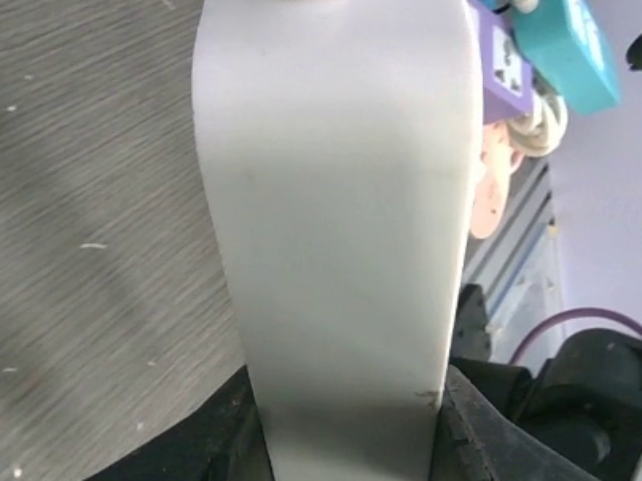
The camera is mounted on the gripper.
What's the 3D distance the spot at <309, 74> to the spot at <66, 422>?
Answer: 19.6 cm.
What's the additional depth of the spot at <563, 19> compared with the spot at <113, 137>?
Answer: 15.5 cm.
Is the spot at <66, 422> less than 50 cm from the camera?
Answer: Yes.
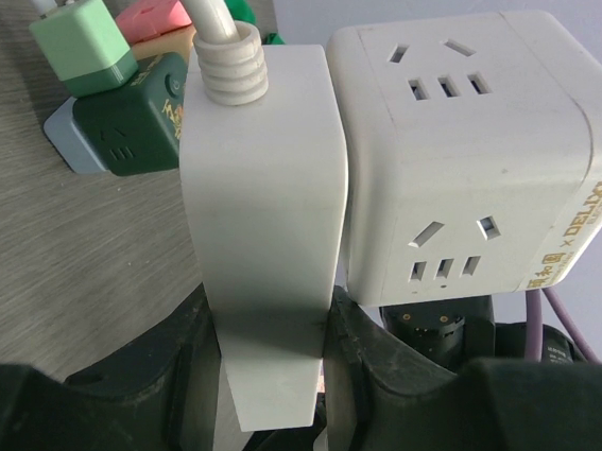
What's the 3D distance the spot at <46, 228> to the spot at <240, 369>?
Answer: 20.1 cm.
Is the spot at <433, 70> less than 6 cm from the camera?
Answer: No.
